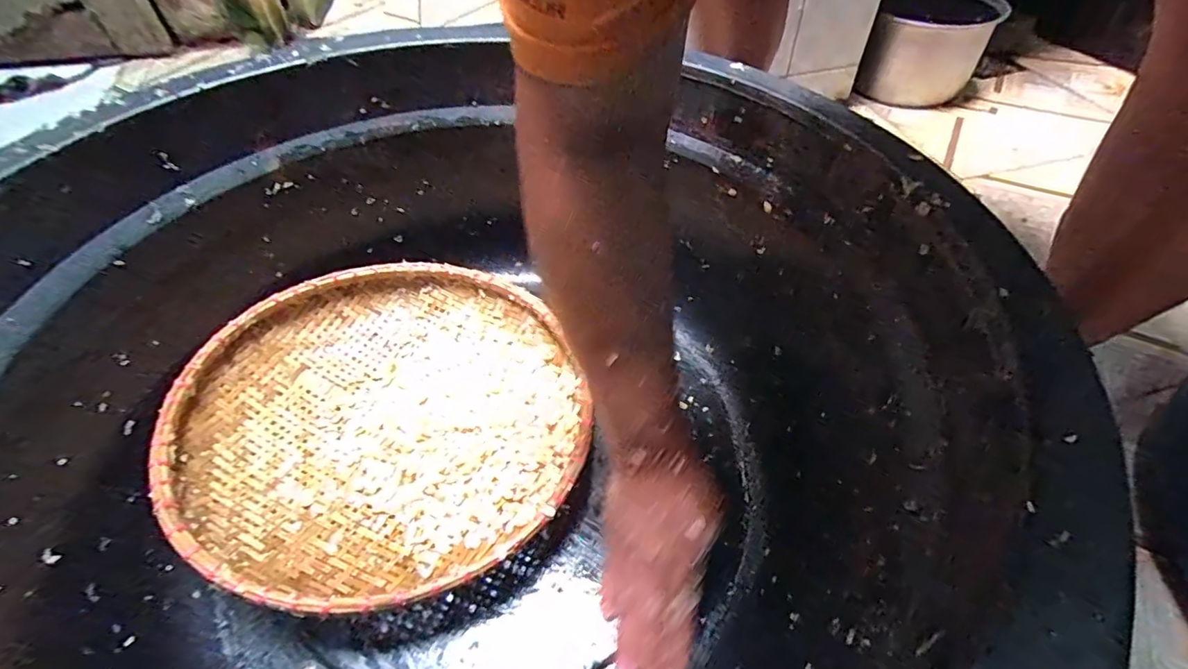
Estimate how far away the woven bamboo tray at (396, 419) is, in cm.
48.9
